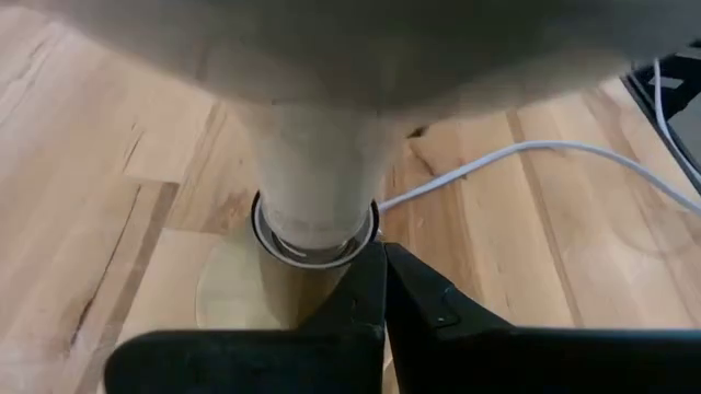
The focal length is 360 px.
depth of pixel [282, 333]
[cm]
3.6 centimeters from the camera.

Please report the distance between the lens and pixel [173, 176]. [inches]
Roughly 8.1 inches from the viewpoint.

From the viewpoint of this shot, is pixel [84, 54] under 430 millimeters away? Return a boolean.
True

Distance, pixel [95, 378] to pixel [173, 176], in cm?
It's about 10.6 centimeters.

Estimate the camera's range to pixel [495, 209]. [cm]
It's 22.6 centimeters away.

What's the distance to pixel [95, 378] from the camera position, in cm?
About 14.3 centimeters.

